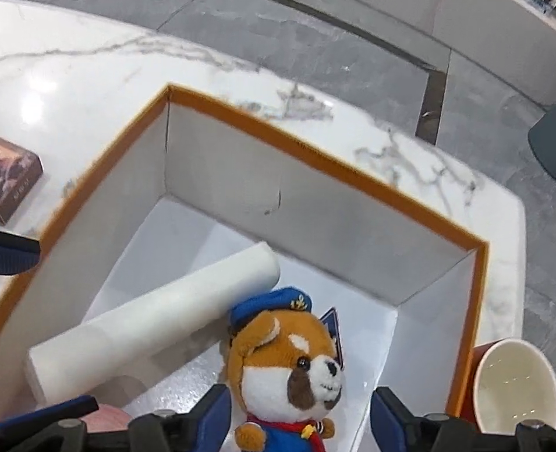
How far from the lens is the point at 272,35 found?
3.533 feet

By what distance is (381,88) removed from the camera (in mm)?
1080

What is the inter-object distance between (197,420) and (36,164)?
29.2cm

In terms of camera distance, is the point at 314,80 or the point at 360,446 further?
the point at 314,80

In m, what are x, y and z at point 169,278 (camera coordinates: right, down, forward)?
(-0.079, 0.036, 0.298)

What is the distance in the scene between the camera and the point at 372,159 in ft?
1.333

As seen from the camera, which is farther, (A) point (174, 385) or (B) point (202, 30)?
(B) point (202, 30)

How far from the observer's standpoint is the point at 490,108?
3.977 feet

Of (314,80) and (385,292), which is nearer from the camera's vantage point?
(385,292)

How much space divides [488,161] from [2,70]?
1121mm

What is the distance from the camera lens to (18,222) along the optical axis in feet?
0.953

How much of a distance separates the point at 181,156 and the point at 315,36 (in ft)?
3.253

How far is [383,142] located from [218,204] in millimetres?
200

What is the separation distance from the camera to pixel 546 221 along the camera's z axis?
1.022 metres

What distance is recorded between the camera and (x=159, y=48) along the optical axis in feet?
1.368

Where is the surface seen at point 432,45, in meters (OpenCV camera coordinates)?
(0.518, -0.646, 1.302)

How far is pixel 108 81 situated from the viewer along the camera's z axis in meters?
0.383
